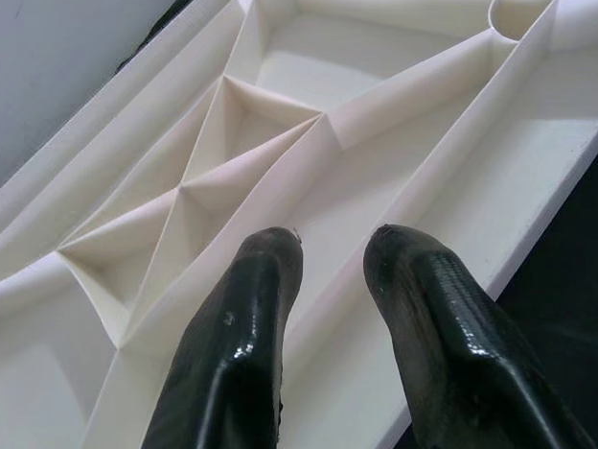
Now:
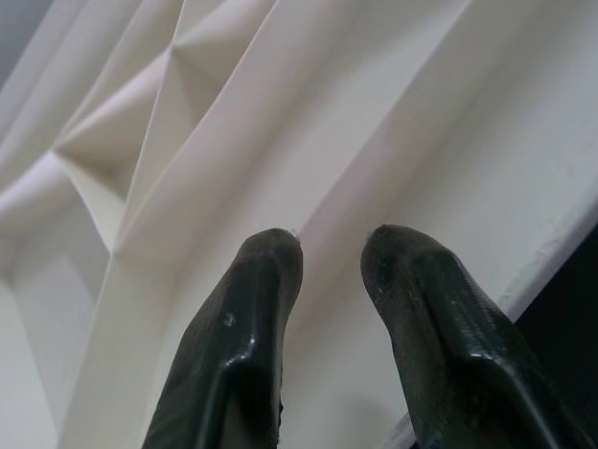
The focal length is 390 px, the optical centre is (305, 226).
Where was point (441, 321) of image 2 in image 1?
on the gripper
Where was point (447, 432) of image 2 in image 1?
on the gripper
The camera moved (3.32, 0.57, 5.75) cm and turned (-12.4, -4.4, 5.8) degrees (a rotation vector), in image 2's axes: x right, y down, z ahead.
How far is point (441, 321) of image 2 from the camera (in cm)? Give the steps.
In image 1: it moves with the camera, so can't triangulate
Depth ≈ 6.2 cm
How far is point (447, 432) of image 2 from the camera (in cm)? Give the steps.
In image 1: it moves with the camera, so can't triangulate
Depth ≈ 6.3 cm
